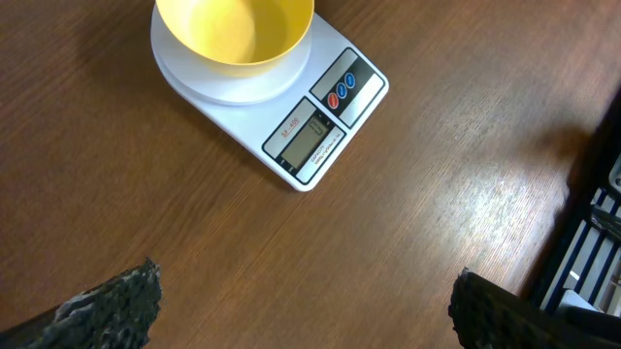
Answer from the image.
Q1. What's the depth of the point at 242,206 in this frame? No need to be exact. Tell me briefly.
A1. About 298 mm.

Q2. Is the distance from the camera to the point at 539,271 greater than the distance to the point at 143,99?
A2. yep

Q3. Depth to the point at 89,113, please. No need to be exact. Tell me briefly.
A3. 285 mm from the camera.

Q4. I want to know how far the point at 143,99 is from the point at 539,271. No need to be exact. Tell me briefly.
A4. About 455 mm.

